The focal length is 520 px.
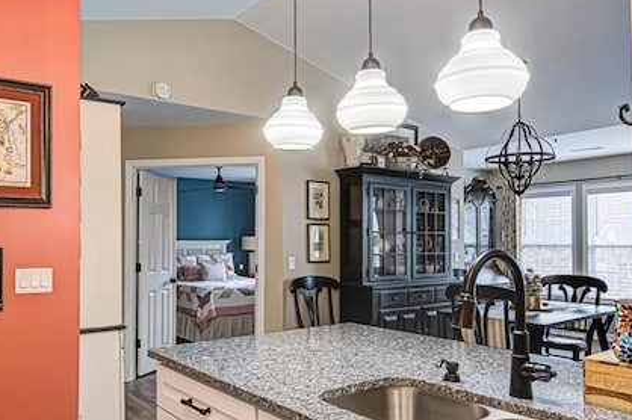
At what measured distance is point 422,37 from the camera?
13.7 feet

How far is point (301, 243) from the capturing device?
4712mm

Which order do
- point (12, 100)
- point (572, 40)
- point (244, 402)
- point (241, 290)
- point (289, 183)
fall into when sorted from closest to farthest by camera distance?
1. point (244, 402)
2. point (12, 100)
3. point (572, 40)
4. point (289, 183)
5. point (241, 290)

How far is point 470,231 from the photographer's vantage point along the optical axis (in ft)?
25.2

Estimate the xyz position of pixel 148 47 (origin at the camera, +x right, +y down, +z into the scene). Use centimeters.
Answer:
(-125, -121, 383)

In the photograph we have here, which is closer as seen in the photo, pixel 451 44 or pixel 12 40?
pixel 12 40

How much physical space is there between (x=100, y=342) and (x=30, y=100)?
134 centimetres

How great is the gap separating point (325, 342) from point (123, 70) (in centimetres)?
261

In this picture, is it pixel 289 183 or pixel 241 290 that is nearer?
pixel 289 183

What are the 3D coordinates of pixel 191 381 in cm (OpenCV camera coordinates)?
(-43, 59, 173)

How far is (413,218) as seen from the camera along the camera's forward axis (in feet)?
17.7

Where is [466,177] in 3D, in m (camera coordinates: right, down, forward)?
(2.28, -0.49, 8.39)

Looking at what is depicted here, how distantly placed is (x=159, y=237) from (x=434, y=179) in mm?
2881

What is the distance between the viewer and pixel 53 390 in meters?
2.42

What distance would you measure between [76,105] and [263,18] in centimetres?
213

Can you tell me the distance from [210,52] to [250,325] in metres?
3.07

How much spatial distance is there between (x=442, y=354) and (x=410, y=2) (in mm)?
2720

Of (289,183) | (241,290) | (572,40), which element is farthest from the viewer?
(241,290)

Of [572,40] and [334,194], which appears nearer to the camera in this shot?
[572,40]

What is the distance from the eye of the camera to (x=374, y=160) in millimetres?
5100

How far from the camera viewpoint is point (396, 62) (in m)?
4.60

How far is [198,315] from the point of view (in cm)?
566

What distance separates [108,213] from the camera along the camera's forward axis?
289 cm
